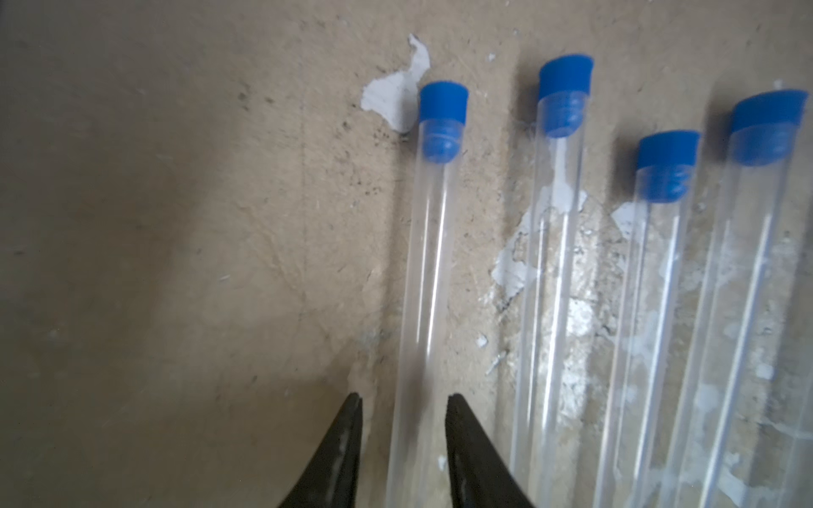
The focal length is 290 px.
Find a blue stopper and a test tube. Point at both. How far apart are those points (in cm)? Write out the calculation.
Blue stopper: pixel (667, 150), depth ≈ 9.5 cm
Test tube: pixel (444, 96), depth ≈ 9.0 cm
Gap across the image ≈ 7.6 cm
Depth gap = 9.5 − 9.0 = 0.5 cm
Distance = √(gap across the image² + depth gap²) = √(7.6² + 0.5²) = 7.6 cm
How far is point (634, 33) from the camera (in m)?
0.105
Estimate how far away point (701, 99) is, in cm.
10.8
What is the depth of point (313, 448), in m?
0.107
